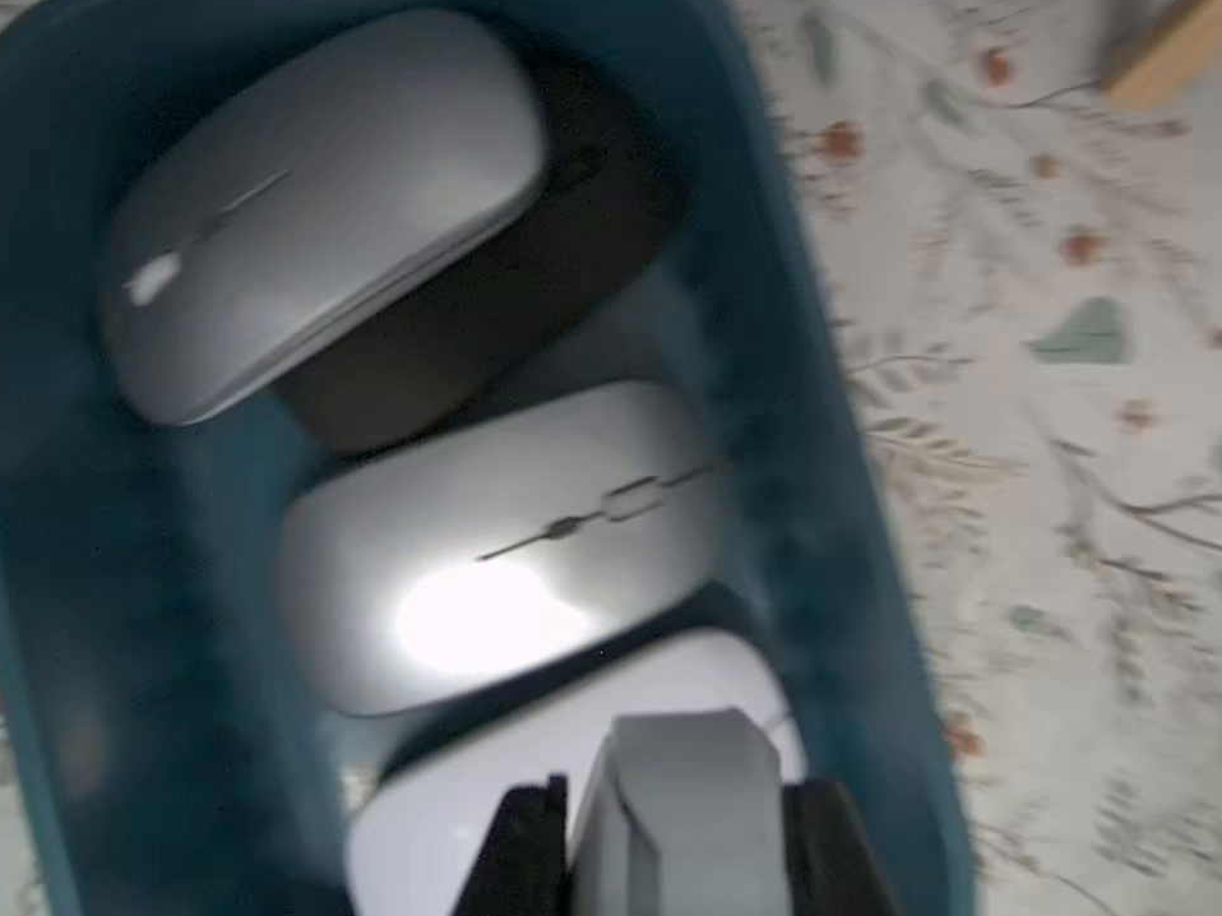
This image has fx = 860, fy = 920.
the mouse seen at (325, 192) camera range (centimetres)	17.7
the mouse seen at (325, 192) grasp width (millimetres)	56
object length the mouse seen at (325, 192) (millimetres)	108
